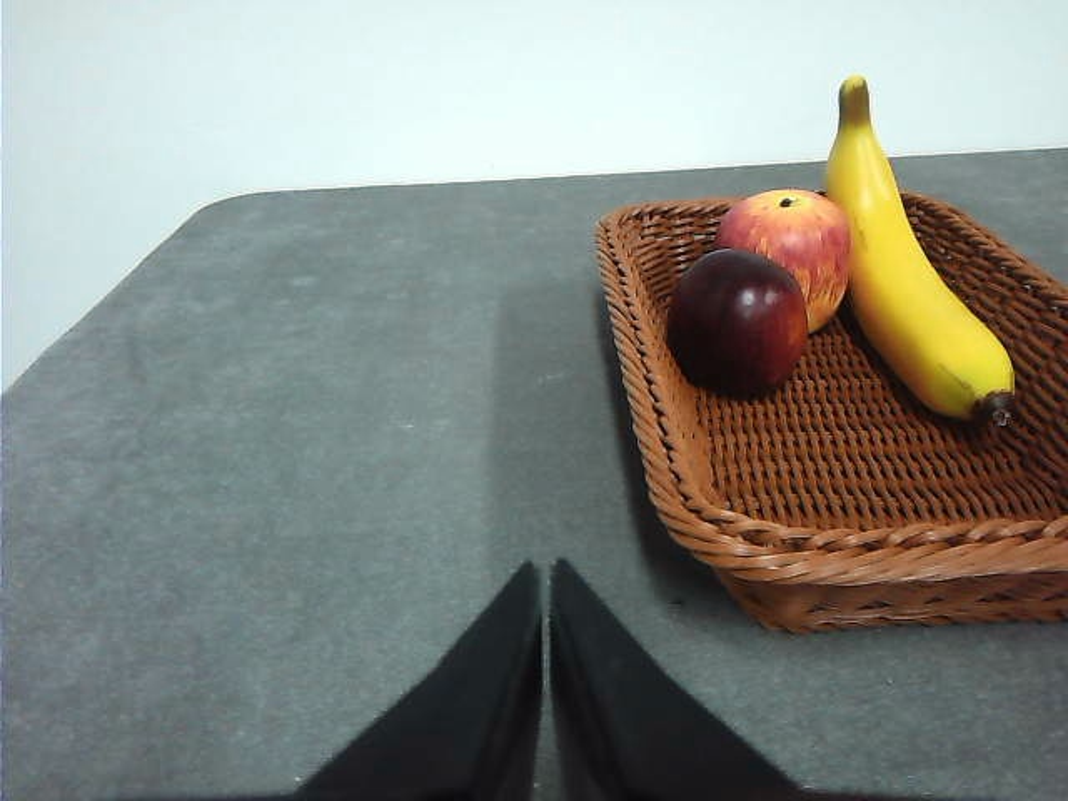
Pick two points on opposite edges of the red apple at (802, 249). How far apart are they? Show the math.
Physical size ≈ 6.7 cm
Edges: (746, 198), (845, 288)
Size in the image = sqrt((845 - 746)^2 + (288 - 198)^2) = 134 px
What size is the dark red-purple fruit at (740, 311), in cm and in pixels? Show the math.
Physical size ≈ 6.4 cm
Edges: (720, 391), (755, 254)
Size in the image = sqrt((755 - 720)^2 + (391 - 254)^2) = 141 px
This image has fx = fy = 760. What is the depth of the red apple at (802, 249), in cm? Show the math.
Distance = focal length * physical size / size in the image = 760 * 6.7 / 134 = 38.0 cm
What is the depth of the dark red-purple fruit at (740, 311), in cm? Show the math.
Distance = focal length * physical size / size in the image = 760 * 6.4 / 141 = 34.5 cm
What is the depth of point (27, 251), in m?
0.713
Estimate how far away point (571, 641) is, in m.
0.094
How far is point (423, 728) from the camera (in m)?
0.076
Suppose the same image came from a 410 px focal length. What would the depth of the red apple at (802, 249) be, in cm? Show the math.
Distance = focal length * physical size / size in the image = 410 * 6.7 / 134 = 20.5 cm
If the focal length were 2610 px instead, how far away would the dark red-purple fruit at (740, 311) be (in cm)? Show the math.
Distance = focal length * physical size / size in the image = 2610 * 6.4 / 141 = 118.5 cm
